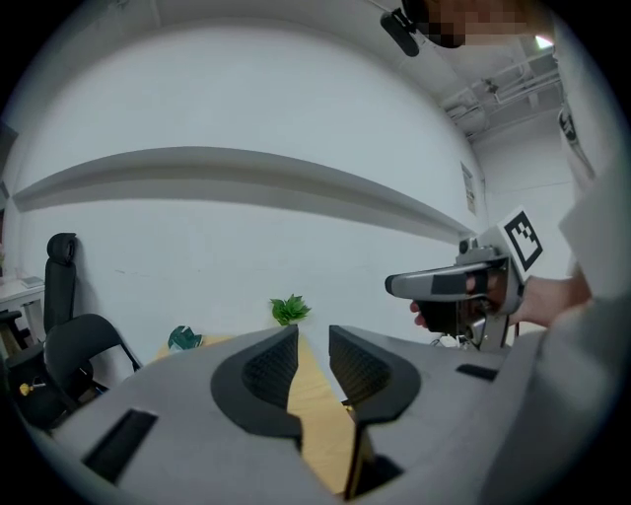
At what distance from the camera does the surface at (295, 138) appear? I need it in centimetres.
49.8 cm.

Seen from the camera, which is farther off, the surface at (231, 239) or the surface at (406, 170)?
The surface at (406, 170).

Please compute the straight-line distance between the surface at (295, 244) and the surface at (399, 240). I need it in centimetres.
69.8 cm.

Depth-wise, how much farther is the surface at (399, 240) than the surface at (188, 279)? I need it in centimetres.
39.4 cm.

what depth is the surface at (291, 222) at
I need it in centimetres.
67.1 cm.

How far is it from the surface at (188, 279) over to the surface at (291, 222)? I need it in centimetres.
52.7 cm.

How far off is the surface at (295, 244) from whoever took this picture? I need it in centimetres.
68.2 cm.

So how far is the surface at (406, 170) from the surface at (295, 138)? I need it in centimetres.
64.6 cm.

